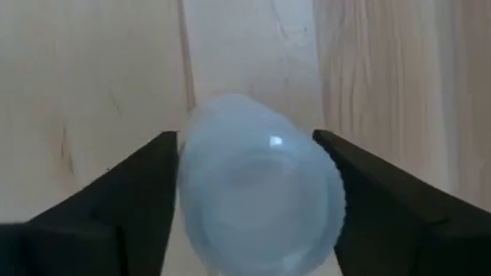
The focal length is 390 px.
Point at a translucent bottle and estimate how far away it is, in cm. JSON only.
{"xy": [227, 151], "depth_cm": 7.6}
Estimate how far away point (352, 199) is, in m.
0.080
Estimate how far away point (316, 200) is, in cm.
7.5
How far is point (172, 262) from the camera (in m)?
0.135
